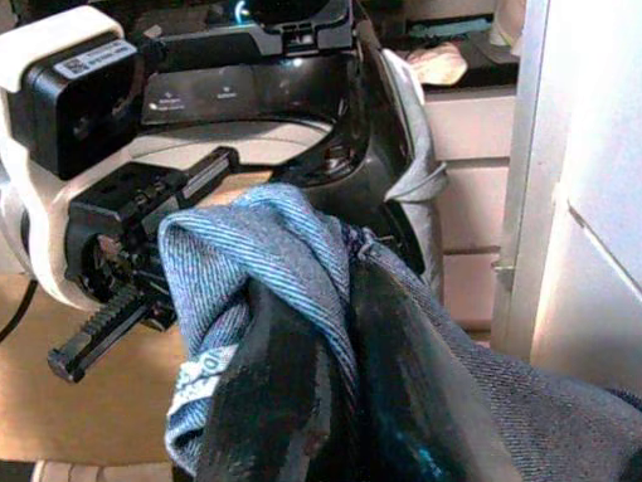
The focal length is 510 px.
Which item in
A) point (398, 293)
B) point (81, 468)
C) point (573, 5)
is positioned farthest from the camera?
point (81, 468)

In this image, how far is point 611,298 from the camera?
251 mm

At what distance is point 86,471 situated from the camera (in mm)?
528

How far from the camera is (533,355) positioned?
37.3cm

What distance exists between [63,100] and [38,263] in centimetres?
7.3

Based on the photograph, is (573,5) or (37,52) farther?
(573,5)

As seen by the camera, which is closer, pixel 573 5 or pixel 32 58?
pixel 32 58

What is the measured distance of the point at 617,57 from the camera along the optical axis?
0.712 feet

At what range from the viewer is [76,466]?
529mm

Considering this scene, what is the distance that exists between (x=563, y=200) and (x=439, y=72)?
71.7 centimetres

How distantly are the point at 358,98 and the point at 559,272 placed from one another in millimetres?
223

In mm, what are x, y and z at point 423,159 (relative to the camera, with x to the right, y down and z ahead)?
(83, -67, 416)

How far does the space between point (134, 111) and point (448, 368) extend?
161 mm

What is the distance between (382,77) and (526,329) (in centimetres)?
24.6

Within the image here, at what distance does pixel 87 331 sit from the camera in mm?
171

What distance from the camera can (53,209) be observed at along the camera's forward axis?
179 millimetres

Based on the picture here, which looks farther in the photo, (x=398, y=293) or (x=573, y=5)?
(x=573, y=5)

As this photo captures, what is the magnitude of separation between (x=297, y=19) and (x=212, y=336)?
0.64 m

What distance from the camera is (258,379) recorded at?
0.06 meters

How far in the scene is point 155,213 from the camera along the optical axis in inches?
7.36

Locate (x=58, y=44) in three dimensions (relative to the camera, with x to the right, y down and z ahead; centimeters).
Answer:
(-8.2, -6.2, 15.2)

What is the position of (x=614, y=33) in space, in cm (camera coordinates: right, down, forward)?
(12.3, -8.7, 21.7)

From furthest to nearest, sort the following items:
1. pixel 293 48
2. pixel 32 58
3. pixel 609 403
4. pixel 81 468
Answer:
pixel 293 48 → pixel 81 468 → pixel 32 58 → pixel 609 403
